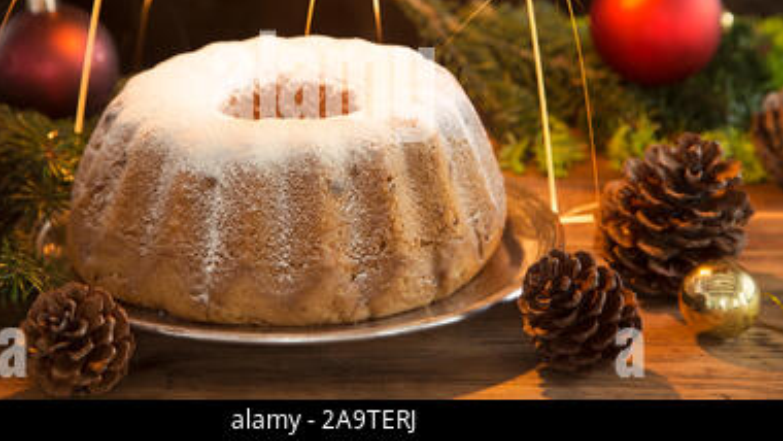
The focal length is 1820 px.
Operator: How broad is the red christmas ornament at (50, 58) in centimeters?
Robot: 7.3
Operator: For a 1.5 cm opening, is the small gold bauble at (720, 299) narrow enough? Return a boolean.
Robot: False
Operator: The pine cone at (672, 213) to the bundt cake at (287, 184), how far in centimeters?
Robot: 20.4
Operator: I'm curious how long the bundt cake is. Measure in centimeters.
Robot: 20.1
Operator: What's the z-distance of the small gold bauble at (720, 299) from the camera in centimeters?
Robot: 86.6
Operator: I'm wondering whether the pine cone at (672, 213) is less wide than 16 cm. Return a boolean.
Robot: True
